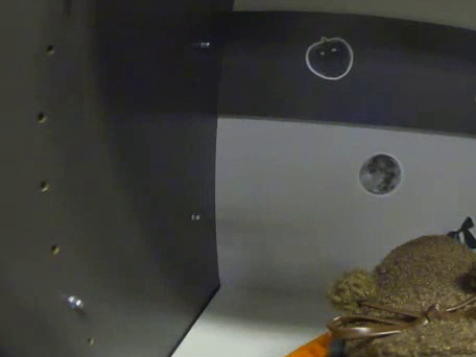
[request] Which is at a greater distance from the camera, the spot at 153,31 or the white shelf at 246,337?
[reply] The white shelf at 246,337.
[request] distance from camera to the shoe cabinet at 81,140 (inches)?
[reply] Approx. 6.1 inches.
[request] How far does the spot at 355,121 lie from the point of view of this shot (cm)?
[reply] Approx. 28.9 centimeters.
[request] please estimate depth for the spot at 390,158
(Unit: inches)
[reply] Approx. 11.2 inches.
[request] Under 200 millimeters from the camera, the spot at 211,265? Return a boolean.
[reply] False
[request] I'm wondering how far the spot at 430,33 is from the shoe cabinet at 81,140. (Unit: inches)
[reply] Approx. 11.8 inches.
